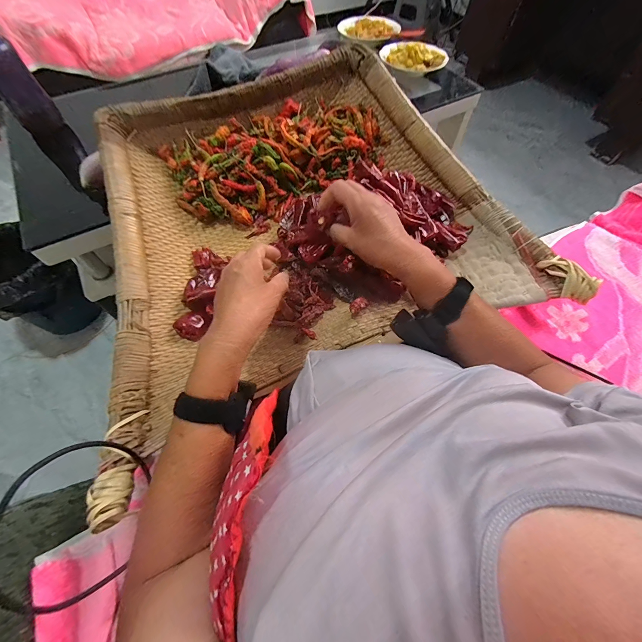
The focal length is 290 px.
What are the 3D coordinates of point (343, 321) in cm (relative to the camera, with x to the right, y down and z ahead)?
(3.4, 0.1, 43.8)

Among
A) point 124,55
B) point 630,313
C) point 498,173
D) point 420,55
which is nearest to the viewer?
point 630,313

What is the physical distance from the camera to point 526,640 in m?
0.115

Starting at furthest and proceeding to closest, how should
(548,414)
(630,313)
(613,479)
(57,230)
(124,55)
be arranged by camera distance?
(124,55) > (57,230) > (630,313) > (548,414) > (613,479)

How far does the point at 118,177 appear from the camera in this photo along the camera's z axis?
0.503 metres

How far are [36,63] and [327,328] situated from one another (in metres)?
1.502

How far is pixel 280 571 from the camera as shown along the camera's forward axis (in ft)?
0.550

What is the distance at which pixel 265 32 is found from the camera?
51.16 inches

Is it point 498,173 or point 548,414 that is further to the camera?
point 498,173

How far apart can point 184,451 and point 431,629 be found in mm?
211

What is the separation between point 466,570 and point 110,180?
0.655m

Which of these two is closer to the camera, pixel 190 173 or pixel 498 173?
pixel 190 173

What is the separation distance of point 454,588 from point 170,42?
1.706 metres

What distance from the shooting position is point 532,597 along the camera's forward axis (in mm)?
125

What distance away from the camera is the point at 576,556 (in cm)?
13.6

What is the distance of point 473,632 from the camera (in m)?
0.121

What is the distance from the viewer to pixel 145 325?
16.50 inches

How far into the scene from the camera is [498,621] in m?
0.121

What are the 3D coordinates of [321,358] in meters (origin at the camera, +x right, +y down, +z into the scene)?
(0.001, 0.046, 0.367)

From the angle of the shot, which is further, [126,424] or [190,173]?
[190,173]

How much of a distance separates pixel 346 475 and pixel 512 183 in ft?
5.317

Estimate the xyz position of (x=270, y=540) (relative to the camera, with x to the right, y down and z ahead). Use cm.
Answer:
(-3.2, 13.7, 18.4)

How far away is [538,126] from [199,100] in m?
1.784
